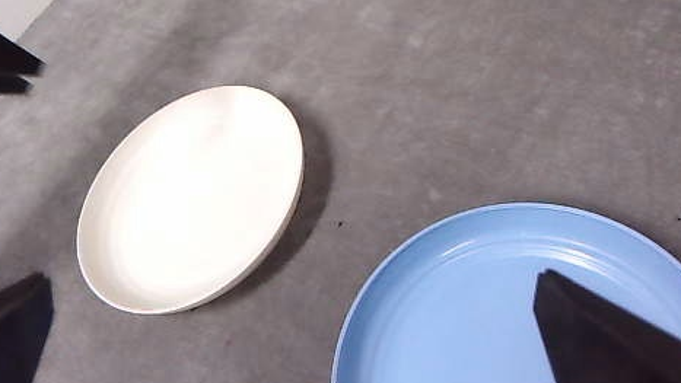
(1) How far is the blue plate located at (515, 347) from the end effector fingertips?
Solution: The fingertips are 27.5 cm from the blue plate located at (515, 347).
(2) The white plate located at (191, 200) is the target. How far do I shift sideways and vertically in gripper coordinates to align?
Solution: To center the white plate located at (191, 200) on the tool axis, the gripper moves 8.1 cm to the left and 16.7 cm down.
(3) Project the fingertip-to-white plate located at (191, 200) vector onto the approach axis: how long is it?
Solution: That'd be 36.7 cm.
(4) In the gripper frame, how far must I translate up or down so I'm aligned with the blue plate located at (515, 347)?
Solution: The gripper's vertical error to the blue plate located at (515, 347), expressed in its own frame, is 16.4 cm down.
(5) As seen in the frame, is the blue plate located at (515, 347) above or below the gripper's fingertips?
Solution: The blue plate located at (515, 347) appears below the gripper's fingertips in the frame.
